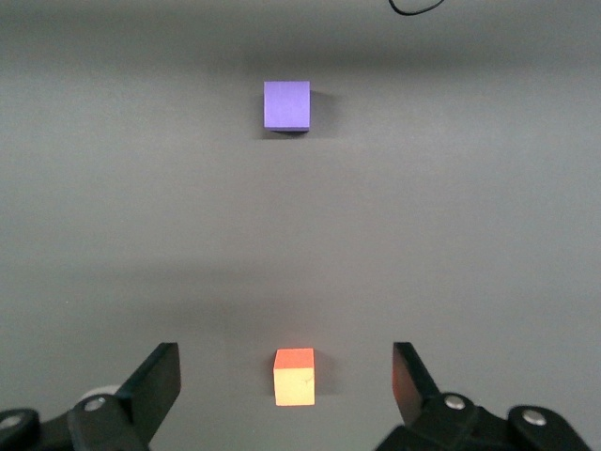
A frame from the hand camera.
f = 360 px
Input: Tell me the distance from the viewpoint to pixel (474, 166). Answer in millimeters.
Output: Approximately 550 mm
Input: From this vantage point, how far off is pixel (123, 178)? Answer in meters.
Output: Approximately 0.565 m
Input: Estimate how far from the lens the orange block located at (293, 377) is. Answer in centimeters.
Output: Approximately 54.6 cm
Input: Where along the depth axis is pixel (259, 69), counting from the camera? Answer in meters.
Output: Approximately 0.535 m
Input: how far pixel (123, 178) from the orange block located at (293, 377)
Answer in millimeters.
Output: Approximately 402 mm
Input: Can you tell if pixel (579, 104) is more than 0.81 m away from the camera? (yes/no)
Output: No
